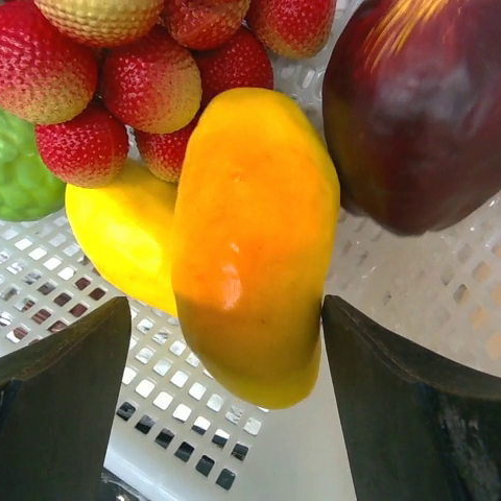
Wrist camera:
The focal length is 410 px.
Input: If this photo were cropped to just its left half, would most of the white perforated basket at (480, 291) survive the crop?
Output: No
Input: Would a small rightward step of the gripper, as seen by the wrist camera, shrink its side-to-side gap to the glossy dark purple fake fruit at (447, 93)?
Output: Yes
Input: Suppose a check flags an error unless the glossy dark purple fake fruit at (447, 93) sits left of the gripper from the camera's view. Would the check pass?
Output: No
Input: If every pixel's x were replaced by width minus x, which side would the white perforated basket at (480, 291) land on, right or left?
Output: Left
